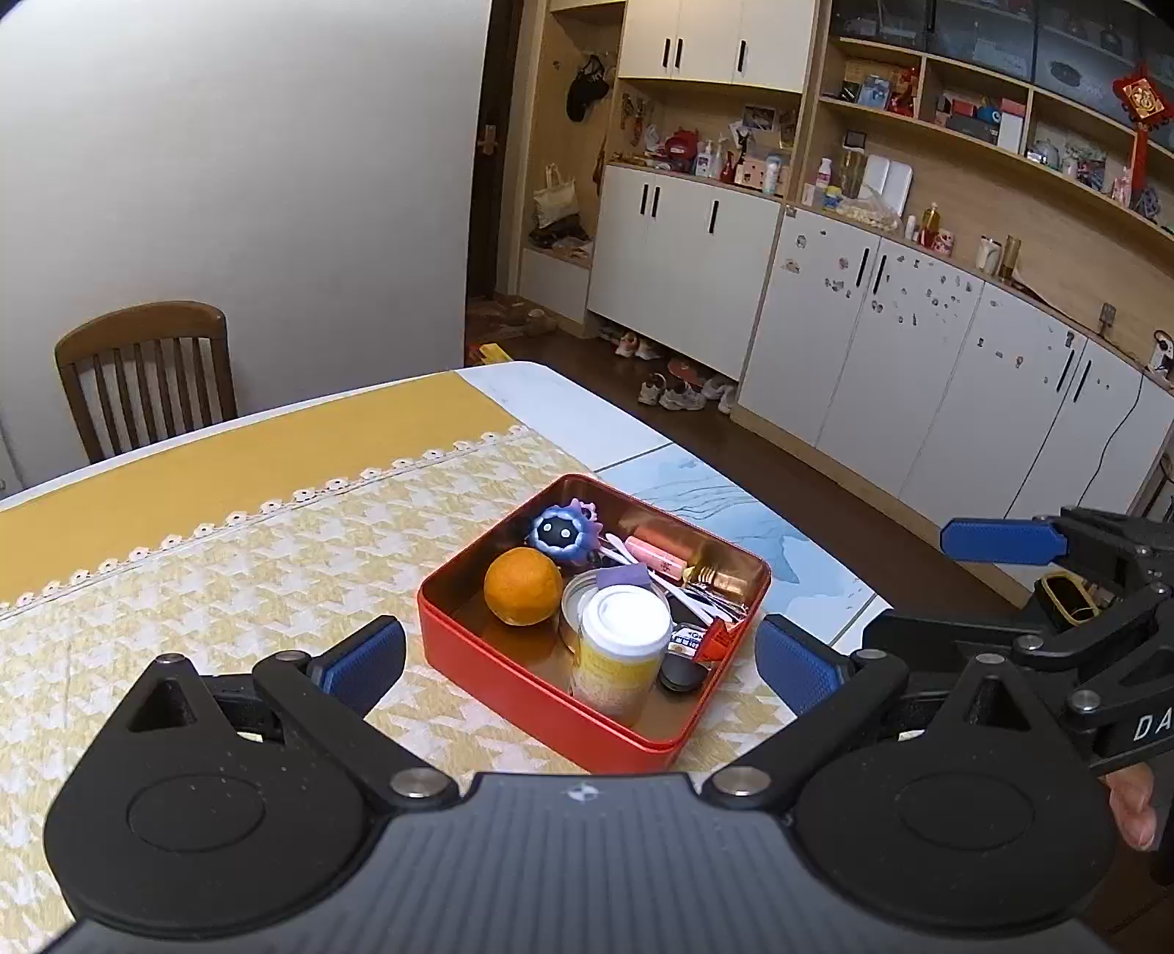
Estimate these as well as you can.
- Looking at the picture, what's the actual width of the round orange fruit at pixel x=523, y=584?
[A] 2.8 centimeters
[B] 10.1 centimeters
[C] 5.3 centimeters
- [C]
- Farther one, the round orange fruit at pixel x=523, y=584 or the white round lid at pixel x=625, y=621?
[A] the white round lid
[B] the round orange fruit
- [B]
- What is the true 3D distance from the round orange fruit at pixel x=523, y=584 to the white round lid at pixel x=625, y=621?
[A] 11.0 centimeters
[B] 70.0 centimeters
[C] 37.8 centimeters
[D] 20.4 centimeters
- [A]
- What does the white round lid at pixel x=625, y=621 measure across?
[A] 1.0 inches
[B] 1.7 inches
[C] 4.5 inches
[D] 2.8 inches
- [B]
